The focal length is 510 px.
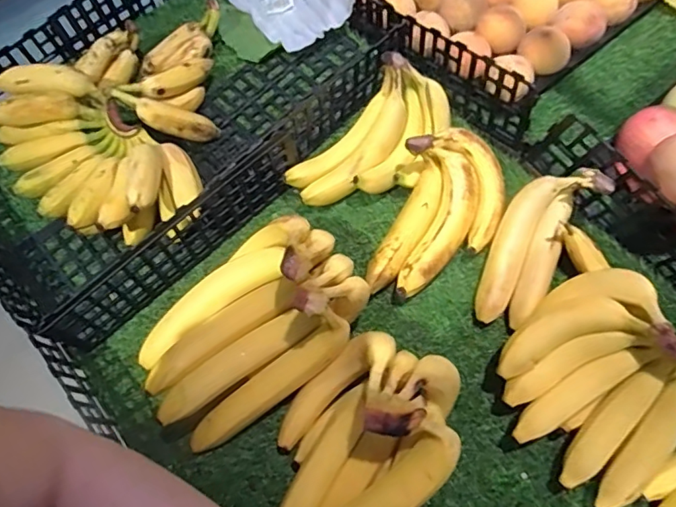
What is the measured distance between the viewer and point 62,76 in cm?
64.7

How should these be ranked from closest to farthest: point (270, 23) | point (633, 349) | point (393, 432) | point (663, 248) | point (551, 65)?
point (393, 432) < point (633, 349) < point (663, 248) < point (551, 65) < point (270, 23)

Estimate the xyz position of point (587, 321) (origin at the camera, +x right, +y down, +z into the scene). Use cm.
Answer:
(25.0, 6.8, 53.3)

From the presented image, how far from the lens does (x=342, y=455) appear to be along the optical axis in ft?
1.690

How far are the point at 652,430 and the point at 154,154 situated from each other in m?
0.613

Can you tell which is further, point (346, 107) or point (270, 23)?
point (270, 23)

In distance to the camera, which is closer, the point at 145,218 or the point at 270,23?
the point at 145,218

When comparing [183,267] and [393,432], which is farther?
[183,267]

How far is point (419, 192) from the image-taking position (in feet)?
2.104

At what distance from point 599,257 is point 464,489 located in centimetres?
30.7

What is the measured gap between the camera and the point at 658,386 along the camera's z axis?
1.696 ft

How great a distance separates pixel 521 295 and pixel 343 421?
25.5 centimetres

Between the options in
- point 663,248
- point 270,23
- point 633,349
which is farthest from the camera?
point 270,23

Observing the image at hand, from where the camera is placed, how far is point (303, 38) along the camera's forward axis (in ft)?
2.460

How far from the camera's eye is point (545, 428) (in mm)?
536

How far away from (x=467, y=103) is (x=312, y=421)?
0.461m

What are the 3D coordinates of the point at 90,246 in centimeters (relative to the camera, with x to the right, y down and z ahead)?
(-33.3, -0.9, 66.2)

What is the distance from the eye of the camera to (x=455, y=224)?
62.9 cm

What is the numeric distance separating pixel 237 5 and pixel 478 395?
0.677m

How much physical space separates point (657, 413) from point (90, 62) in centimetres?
81.4

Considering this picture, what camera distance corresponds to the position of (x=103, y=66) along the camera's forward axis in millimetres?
722

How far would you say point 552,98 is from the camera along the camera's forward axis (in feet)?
2.302

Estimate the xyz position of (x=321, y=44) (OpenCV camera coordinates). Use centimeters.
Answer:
(-2.7, -31.8, 77.6)
